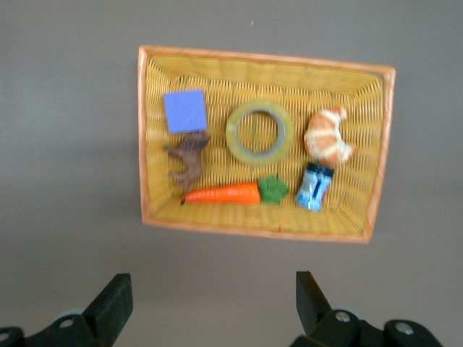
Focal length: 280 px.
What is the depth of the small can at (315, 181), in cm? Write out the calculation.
Physical span ≈ 7.9 cm
Edge pixels: (306, 208), (322, 165)
Span in the image = √((322 - 306)² + (208 - 165)²) = 46 px
Depth = focal length × physical span / span in the image = 280 × 7.9 / 46 = 48.1 cm
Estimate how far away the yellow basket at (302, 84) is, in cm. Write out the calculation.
Physical span ≈ 39.3 cm
Edge pixels: (139, 135), (386, 155)
Span in the image = √((386 - 139)² + (155 - 135)²) = 248 px
Depth = focal length × physical span / span in the image = 280 × 39.3 / 248 = 44.4 cm
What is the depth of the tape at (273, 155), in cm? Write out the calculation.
Physical span ≈ 11.0 cm
Edge pixels: (226, 132), (294, 132)
Span in the image = 294 - 226 = 68 px
Depth = focal length × physical span / span in the image = 280 × 11.0 / 68 = 45.3 cm
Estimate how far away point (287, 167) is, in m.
0.511
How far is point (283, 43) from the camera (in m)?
0.474
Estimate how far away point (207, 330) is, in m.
0.572
